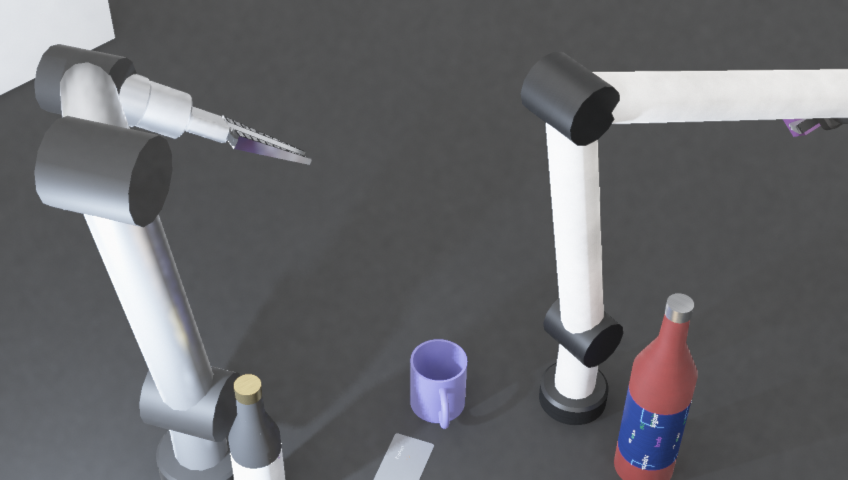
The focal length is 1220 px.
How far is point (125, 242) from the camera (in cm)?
116.6
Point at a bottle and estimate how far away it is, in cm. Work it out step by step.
Position in the image: (658, 399)
Opposite edges: (629, 382), (692, 394)
Span in pixels = sqrt((692 - 629)^2 + (394 - 382)^2) = 64 px
Actual span ≈ 7.4 cm
Depth = focal length * actual span / span in pixels = 1220 * 7.4 / 64 = 141.1 cm
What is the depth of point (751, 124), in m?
2.090
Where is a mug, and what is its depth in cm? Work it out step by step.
Position in the image: (434, 393)
Opposite edges: (438, 339), (438, 422)
Span in pixels = 422 - 339 = 83 px
Actual span ≈ 10.9 cm
Depth = focal length * actual span / span in pixels = 1220 * 10.9 / 83 = 160.2 cm
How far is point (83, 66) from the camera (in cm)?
147.0
